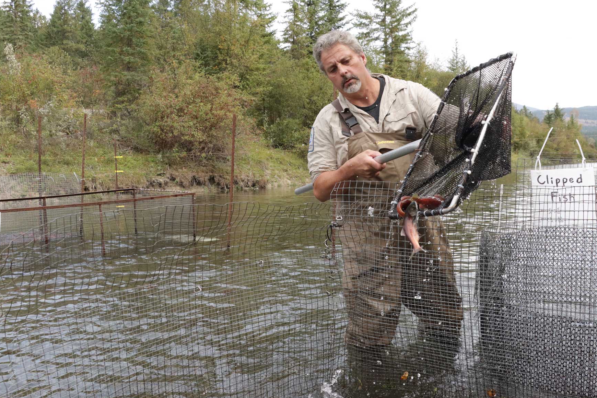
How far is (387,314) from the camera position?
3436 millimetres

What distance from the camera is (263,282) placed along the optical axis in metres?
6.11

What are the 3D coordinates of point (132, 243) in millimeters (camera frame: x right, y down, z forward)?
(-3233, 860, 9729)

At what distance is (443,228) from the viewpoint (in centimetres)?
348

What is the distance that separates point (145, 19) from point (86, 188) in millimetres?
17938

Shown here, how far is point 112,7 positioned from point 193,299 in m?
32.6

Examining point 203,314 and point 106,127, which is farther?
point 106,127

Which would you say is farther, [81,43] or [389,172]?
[81,43]

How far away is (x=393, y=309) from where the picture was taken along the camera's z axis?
343 cm

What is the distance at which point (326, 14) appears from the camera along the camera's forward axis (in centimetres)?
4351

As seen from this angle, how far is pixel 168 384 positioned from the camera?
3728 mm

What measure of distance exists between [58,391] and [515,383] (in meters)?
3.11

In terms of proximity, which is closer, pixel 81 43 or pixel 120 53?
pixel 120 53

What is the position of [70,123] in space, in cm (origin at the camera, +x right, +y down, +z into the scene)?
(-1114, -369, 2425)

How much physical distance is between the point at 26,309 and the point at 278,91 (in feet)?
107

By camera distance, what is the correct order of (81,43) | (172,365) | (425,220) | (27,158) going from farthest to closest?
(81,43)
(27,158)
(172,365)
(425,220)

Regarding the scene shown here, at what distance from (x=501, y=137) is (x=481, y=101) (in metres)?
0.25

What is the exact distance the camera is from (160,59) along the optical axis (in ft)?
106

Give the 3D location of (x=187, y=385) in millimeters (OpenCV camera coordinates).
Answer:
(-819, 1384, 3700)

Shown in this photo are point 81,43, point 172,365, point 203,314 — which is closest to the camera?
point 172,365

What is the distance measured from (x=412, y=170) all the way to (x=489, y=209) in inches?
52.1

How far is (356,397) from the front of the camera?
3.49 meters

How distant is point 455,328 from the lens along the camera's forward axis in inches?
131
